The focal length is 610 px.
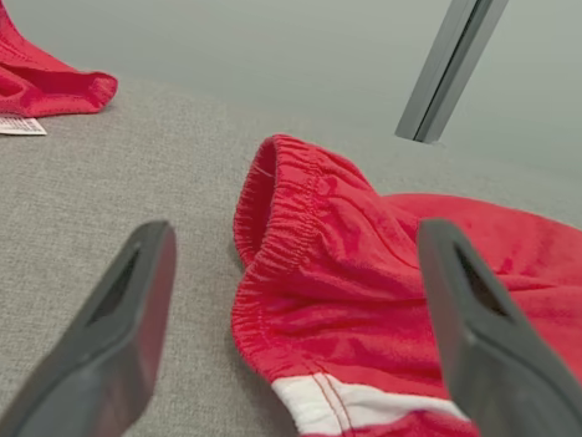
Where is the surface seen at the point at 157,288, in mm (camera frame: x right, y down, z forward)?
(-20, 11, 93)

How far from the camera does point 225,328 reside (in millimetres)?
243

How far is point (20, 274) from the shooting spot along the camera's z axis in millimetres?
238

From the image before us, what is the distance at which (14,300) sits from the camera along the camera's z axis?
0.23 metres

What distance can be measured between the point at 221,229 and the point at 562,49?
61.6 centimetres

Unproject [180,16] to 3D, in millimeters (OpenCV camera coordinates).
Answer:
(-122, -225, 678)

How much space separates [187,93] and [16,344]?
259 millimetres

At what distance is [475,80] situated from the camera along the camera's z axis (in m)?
0.76

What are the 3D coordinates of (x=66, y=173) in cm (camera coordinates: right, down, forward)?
(-10.8, -2.2, 29.8)

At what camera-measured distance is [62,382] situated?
0.243ft

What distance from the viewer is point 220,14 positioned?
679 millimetres

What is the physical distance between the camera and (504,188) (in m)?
0.44

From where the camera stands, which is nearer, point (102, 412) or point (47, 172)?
point (102, 412)

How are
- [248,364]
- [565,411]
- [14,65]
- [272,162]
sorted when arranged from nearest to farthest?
1. [565,411]
2. [248,364]
3. [272,162]
4. [14,65]

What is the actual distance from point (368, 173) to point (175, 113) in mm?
129

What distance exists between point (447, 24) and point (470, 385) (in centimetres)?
69.2

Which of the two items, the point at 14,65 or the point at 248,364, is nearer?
the point at 248,364

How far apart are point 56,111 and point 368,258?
0.691 ft

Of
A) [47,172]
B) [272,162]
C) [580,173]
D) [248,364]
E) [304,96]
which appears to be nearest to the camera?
[248,364]

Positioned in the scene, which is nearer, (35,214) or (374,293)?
(374,293)

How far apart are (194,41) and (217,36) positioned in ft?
0.09

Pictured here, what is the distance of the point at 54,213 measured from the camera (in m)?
0.27

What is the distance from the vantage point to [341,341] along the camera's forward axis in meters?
0.23
